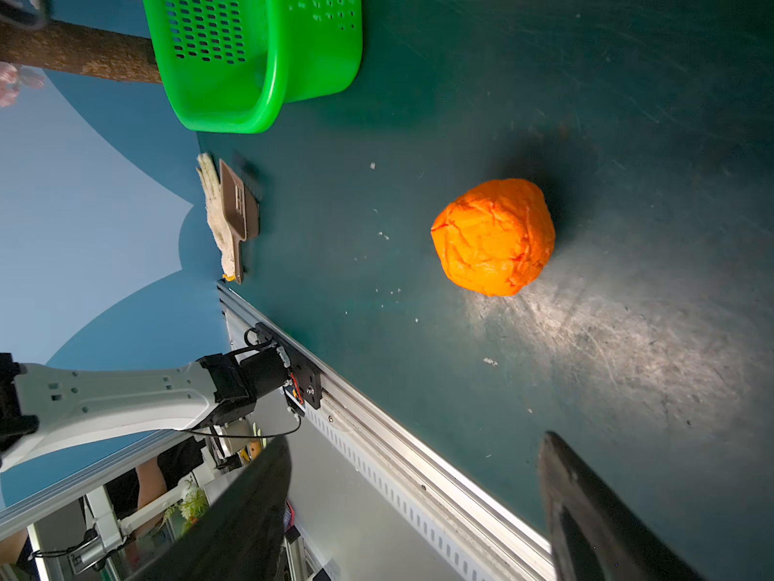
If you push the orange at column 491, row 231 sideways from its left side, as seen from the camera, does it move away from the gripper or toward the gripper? away from the gripper
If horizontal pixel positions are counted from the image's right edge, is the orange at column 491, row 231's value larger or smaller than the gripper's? smaller
